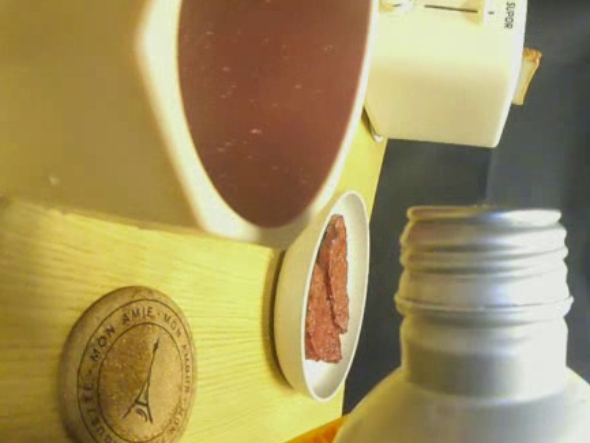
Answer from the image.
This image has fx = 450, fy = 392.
Input: Distance of the small white dish located at [320, 295] from the lens?
Output: 333 mm
Input: Guess how far the spot at pixel [421, 404] is from the lens.
Output: 74 mm
Input: Give me the range from the camera to the round cork coaster located at [127, 378].
Output: 166 mm
Input: Which is nearest the camera out of the cream toaster located at [446, 60] and the cream cup located at [150, 56]?
Output: the cream cup
Input: I want the depth gap: how far behind the spot at pixel [498, 367] is the spot at pixel [581, 183]?
Output: 541 mm
Input: Guess how far the spot at pixel [394, 213] is from the lens.
Output: 674 mm
Input: Tell me the distance from the viewpoint to the spot at pixel [230, 395].
Output: 250 mm
